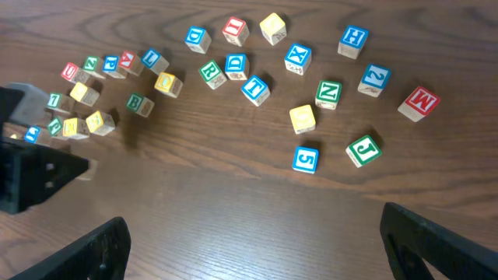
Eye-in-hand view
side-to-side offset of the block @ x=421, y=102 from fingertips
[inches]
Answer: Just about 8.7 in right.
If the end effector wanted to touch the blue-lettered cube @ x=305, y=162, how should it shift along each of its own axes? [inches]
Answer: Move 3.0 in right, 3.9 in down and 8.7 in forward.
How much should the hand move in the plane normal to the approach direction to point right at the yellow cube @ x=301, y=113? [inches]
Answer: To line the gripper up with the yellow cube @ x=301, y=113 in its own frame, it should move 2.9 in right and 1.7 in down.
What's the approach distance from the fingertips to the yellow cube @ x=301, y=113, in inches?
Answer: Approximately 10.4 in.
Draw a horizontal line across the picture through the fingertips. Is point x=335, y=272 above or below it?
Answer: Point x=335, y=272 appears below the fingertips in the picture.
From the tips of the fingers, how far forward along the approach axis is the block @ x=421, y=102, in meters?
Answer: About 0.239 m, forward only.
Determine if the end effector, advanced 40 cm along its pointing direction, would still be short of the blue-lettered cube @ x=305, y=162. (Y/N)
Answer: N
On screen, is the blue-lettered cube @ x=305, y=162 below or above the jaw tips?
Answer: The blue-lettered cube @ x=305, y=162 appears above the jaw tips in the picture.
